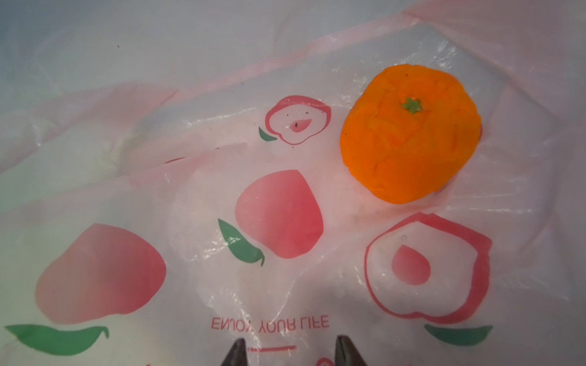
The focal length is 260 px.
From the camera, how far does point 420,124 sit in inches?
5.73

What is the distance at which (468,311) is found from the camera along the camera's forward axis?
131mm

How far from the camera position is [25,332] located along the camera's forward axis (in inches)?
6.20

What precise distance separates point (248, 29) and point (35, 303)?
27.2 centimetres

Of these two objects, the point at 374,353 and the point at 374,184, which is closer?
the point at 374,353

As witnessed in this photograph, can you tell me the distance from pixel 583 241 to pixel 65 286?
31.0 cm

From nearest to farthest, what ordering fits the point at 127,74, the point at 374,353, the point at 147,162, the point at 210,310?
the point at 374,353
the point at 210,310
the point at 147,162
the point at 127,74

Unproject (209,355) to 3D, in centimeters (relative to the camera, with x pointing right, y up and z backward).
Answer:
(-4.7, -9.1, -13.6)

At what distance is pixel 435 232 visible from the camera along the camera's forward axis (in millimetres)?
149

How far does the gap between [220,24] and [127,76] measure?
0.107 m

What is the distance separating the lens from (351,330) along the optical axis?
0.439 feet

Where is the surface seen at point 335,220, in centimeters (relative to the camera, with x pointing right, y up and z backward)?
(2.7, -2.3, -16.1)

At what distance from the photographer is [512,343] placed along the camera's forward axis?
0.403 ft

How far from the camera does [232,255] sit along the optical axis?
161mm

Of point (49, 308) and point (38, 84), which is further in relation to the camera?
point (38, 84)

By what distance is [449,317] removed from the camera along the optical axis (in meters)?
0.131

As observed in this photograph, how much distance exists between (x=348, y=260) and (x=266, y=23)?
0.226 m

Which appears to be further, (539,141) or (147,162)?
(147,162)

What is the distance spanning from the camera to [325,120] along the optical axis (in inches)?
7.60

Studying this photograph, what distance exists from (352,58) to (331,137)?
0.243ft

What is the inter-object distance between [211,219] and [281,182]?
0.053 metres

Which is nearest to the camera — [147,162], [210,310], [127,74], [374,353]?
[374,353]

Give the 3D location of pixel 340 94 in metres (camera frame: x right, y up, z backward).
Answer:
(0.036, 0.063, -0.202)
